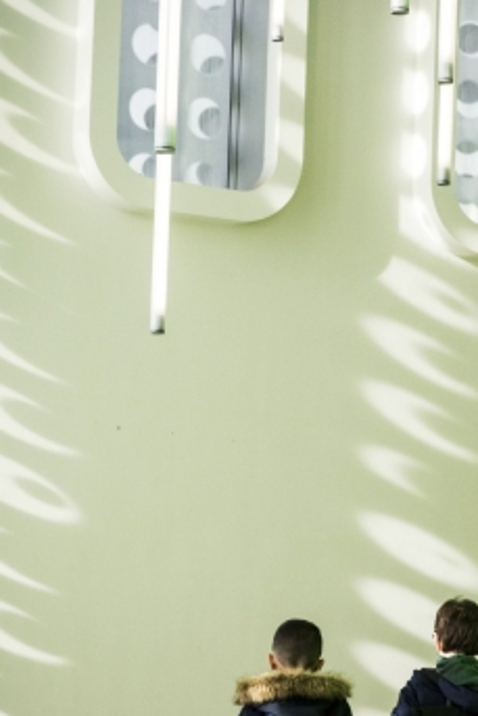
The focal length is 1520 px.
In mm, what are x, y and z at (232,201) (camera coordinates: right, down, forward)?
(-33, -872, 8552)

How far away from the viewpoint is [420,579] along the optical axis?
8.71 meters

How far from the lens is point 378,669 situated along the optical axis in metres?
8.56

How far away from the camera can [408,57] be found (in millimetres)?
9103

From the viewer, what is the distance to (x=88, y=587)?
8070 millimetres

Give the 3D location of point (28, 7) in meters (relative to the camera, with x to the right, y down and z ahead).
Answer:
(-1.13, -1.88, 8.37)

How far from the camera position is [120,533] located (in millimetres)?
8160

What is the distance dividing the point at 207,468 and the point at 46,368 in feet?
3.41

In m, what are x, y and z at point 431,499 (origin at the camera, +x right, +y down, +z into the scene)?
(1.12, 0.83, 8.79)

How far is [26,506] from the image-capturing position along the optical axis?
8.01 m

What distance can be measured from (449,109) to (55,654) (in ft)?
12.2

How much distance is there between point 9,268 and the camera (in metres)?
8.17

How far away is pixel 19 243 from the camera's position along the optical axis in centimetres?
820

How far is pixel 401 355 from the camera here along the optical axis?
888cm

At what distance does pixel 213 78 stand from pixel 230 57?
0.56ft

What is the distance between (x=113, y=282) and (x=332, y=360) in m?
1.35

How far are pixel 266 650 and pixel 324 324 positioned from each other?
1888mm

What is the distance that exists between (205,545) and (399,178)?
2487mm
